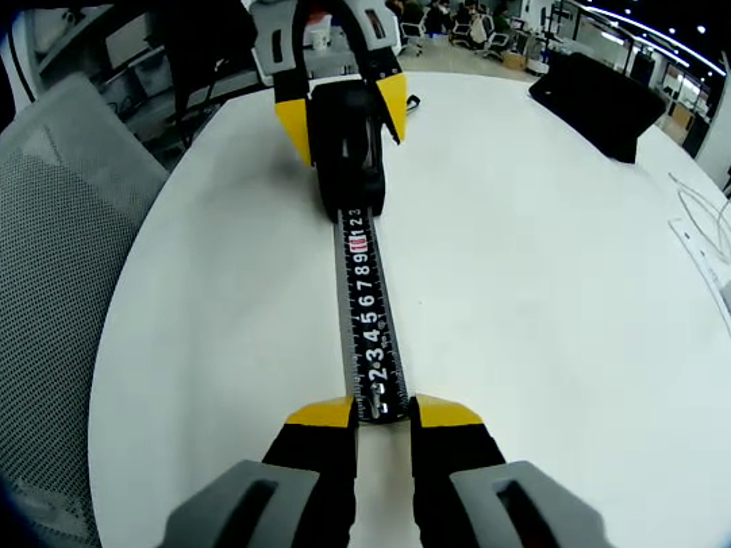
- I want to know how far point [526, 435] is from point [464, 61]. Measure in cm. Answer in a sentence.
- Between point [526, 435] and point [464, 61], the distance is 452.1 cm.
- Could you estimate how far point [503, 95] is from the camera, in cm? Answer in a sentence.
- The distance from the camera to point [503, 95] is 37.1 cm.
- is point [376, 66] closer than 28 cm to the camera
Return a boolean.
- true
